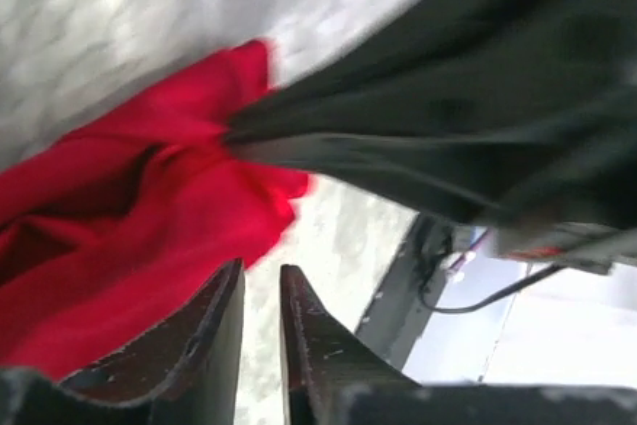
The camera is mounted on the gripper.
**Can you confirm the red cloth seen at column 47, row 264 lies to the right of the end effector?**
No

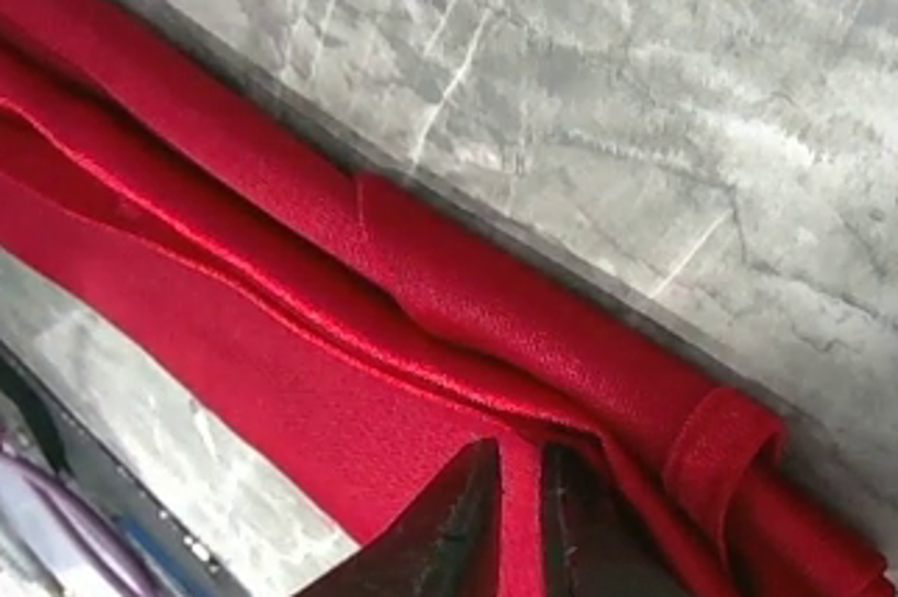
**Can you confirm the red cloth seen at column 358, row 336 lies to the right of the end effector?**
No

